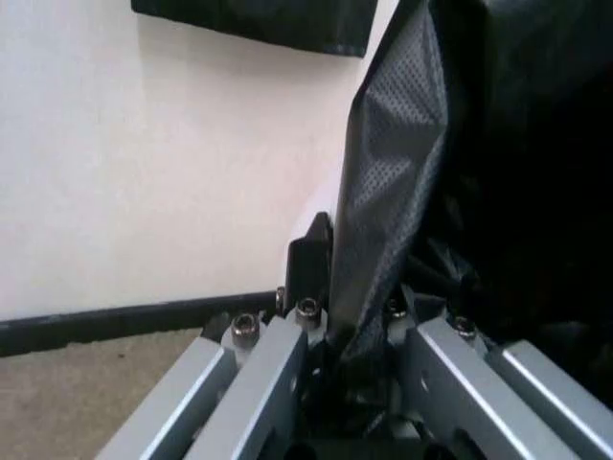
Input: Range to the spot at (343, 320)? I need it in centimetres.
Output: 9.0 cm
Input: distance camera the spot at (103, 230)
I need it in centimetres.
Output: 44.7 cm
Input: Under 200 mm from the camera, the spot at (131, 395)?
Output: no
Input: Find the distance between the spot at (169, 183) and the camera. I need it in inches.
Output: 17.8 in
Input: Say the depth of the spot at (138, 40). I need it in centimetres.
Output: 36.1 cm
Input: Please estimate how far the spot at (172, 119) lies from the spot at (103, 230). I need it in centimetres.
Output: 16.3 cm
